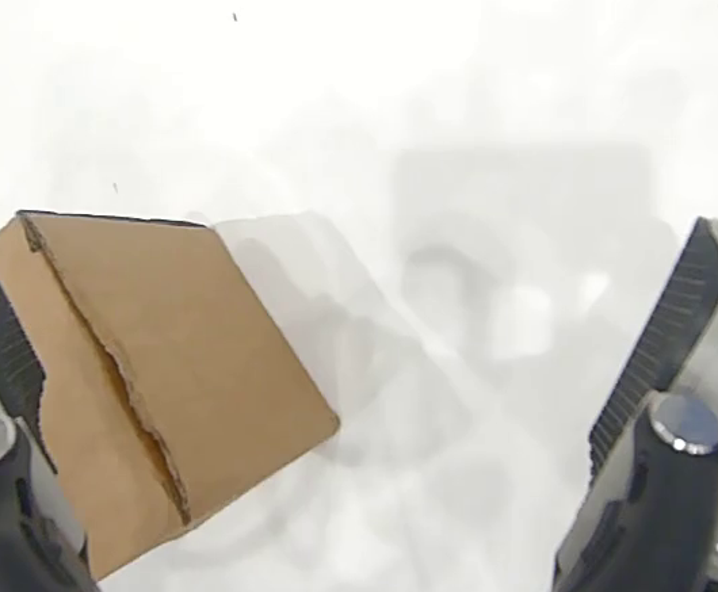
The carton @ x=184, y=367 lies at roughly 0.163 meters from the camera.
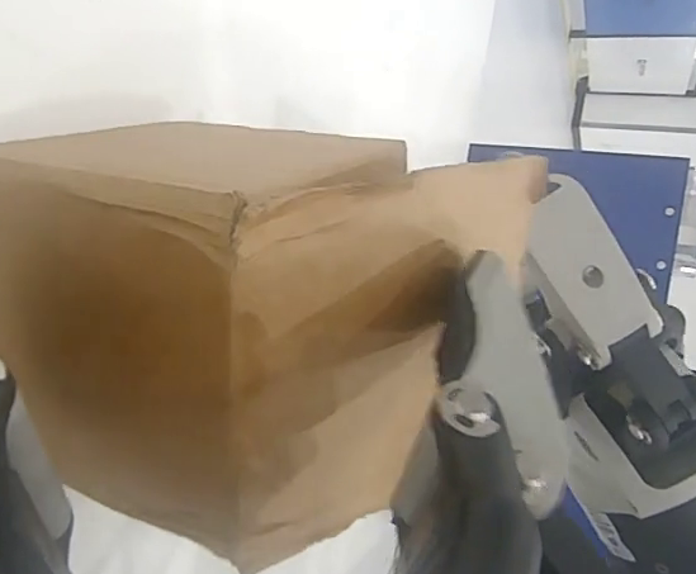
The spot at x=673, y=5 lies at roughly 4.542 meters from the camera.
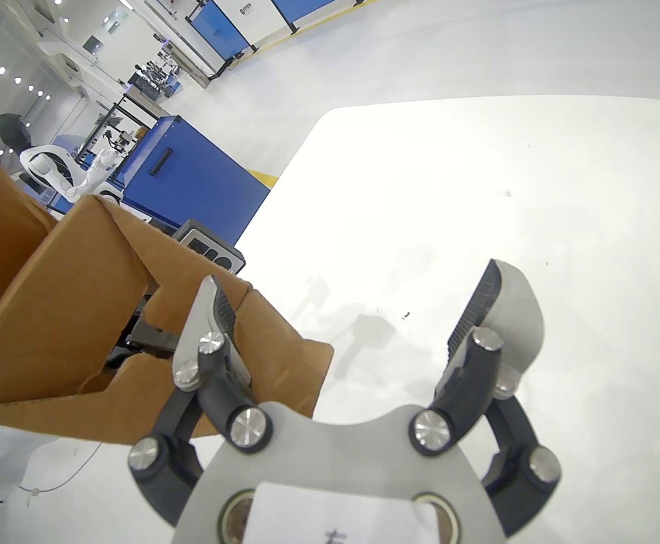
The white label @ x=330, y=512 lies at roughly 0.045 meters from the camera.
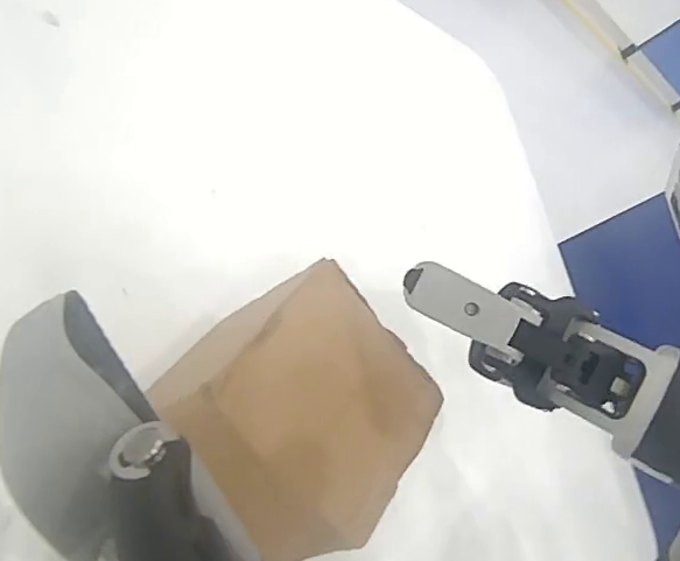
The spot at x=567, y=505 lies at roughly 0.408 meters from the camera.
